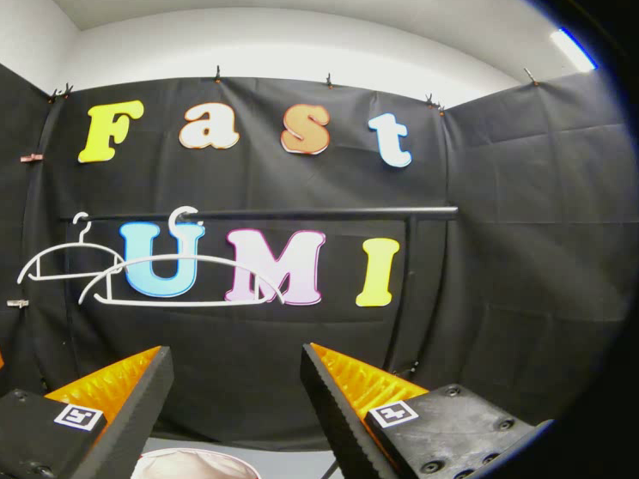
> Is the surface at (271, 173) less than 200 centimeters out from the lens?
Yes.
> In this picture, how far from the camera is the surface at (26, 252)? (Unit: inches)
Approximately 25.4 inches.
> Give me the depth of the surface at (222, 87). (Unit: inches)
Approximately 39.8 inches.
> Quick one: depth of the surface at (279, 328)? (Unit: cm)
Approximately 98.9 centimeters.
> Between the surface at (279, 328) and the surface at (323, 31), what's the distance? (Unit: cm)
Approximately 217.5 centimeters.
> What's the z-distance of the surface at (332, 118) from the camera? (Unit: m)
Approximately 1.134 meters.
